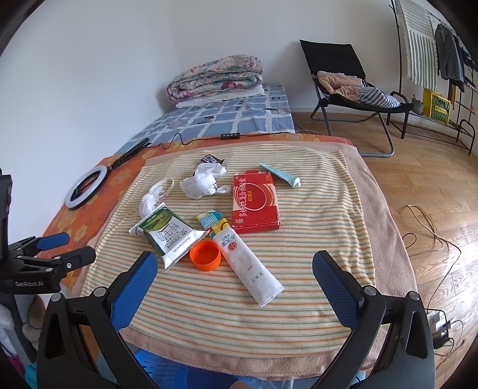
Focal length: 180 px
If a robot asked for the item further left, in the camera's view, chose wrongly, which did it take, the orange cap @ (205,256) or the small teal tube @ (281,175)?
The small teal tube
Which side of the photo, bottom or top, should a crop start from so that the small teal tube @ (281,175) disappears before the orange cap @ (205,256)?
Top
